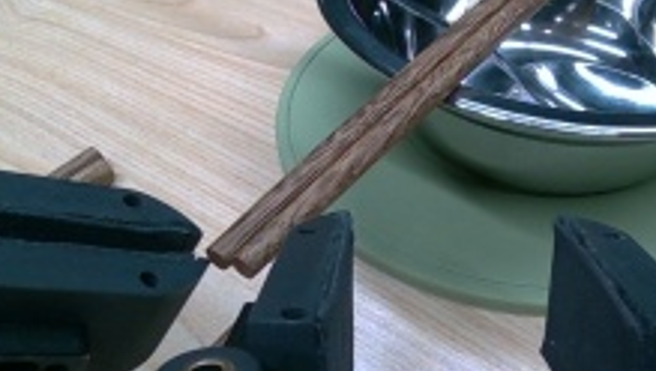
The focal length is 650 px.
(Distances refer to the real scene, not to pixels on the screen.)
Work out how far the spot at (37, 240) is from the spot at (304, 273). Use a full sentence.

The spot at (37, 240) and the spot at (304, 273) are 3.6 cm apart.

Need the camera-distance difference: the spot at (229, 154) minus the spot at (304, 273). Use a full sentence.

Compared with the spot at (304, 273), the spot at (229, 154) is farther from the lens by 12.7 cm.

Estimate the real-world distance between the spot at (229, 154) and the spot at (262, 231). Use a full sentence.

The distance from the spot at (229, 154) to the spot at (262, 231) is 11.6 cm.

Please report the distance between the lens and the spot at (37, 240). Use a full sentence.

In camera coordinates, the spot at (37, 240) has a depth of 9.0 cm.

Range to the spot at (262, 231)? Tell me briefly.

The spot at (262, 231) sits 9.8 cm from the camera.

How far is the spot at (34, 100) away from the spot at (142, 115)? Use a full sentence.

Measured point to point, the spot at (34, 100) and the spot at (142, 115) are 4.1 cm apart.

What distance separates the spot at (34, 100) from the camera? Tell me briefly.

The spot at (34, 100) sits 24.0 cm from the camera.

